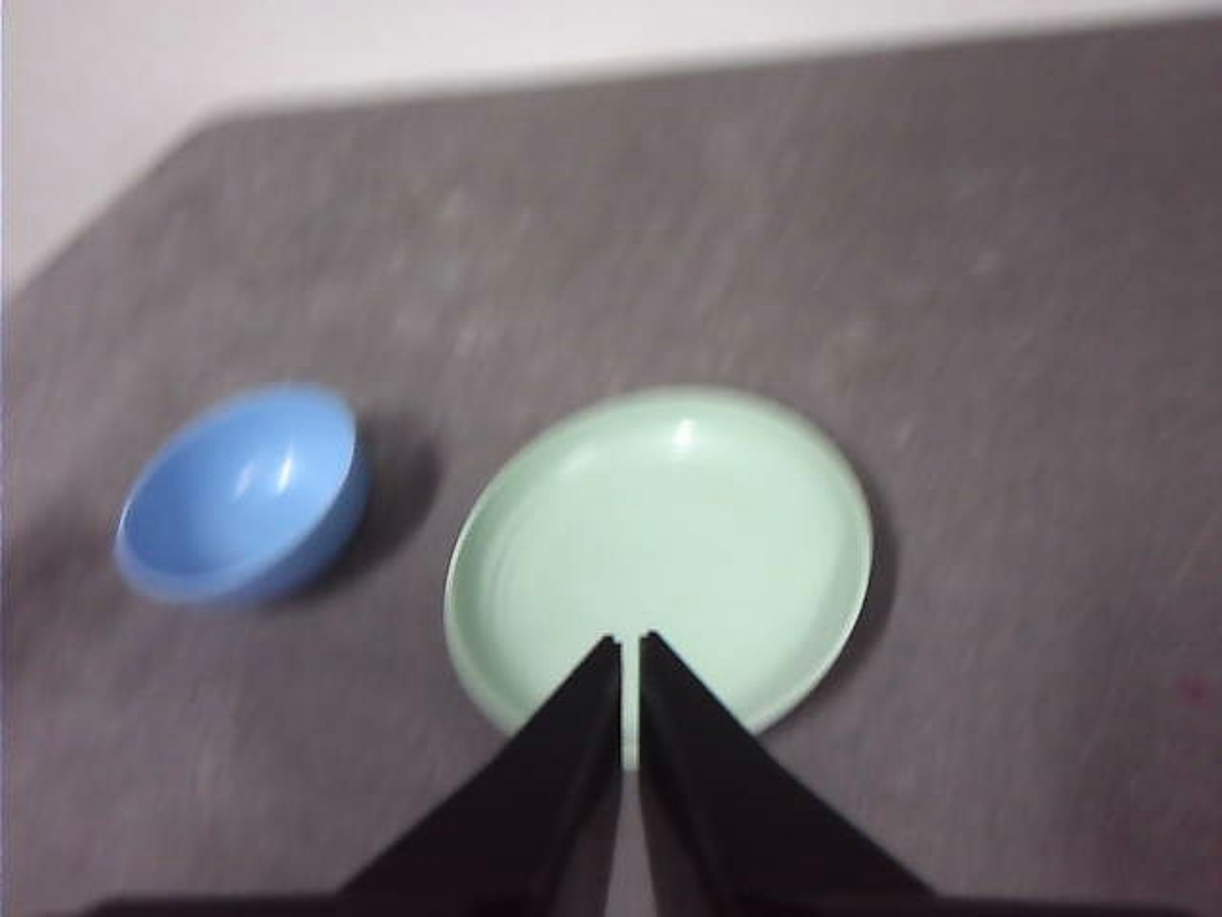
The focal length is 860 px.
Q: which one closer to camera, the bowl or the plate?
A: The plate
Q: Looking at the bowl, how wide is it?
A: 13.0cm
